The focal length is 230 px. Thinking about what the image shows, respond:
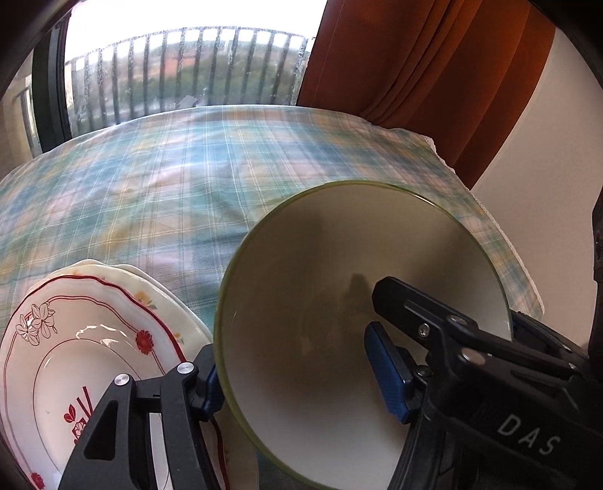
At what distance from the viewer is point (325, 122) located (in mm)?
416

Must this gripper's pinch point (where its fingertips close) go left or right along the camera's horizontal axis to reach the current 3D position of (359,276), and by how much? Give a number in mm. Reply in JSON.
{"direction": "right", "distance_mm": 29}

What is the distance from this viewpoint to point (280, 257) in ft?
0.311

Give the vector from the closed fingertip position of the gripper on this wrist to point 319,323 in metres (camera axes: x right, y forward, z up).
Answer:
(0.008, -0.016, 0.005)

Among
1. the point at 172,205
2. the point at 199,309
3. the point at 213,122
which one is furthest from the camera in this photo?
the point at 213,122

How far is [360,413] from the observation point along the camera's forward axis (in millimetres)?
98

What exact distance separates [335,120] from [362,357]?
1.584ft

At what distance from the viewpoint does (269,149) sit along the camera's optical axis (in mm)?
302

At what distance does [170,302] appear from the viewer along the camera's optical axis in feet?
0.360

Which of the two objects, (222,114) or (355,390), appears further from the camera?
(222,114)

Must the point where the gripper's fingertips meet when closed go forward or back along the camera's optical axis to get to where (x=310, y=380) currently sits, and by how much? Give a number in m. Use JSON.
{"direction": "back", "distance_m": 0.028}

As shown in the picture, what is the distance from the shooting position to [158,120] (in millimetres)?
293

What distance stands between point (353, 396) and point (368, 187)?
10.3 centimetres

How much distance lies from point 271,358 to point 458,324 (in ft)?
0.242

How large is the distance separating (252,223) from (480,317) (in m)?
0.195

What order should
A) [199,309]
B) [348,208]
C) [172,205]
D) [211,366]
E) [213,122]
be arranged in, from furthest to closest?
[213,122]
[172,205]
[199,309]
[348,208]
[211,366]

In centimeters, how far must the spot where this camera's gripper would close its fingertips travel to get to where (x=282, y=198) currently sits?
15.5

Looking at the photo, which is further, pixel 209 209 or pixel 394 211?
pixel 209 209

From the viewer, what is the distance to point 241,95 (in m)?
0.483

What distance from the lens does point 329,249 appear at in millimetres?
108

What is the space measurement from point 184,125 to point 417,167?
462mm

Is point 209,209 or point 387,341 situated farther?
point 209,209

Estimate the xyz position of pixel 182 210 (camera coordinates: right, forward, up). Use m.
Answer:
(-0.119, 0.200, 0.052)

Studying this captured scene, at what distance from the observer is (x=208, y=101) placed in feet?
1.521

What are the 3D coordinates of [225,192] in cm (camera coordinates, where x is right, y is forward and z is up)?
(-8.4, 22.7, 7.6)

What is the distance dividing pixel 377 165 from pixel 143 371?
40.6cm

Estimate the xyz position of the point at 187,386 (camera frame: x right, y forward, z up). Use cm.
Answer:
(-4.0, 6.4, -4.2)
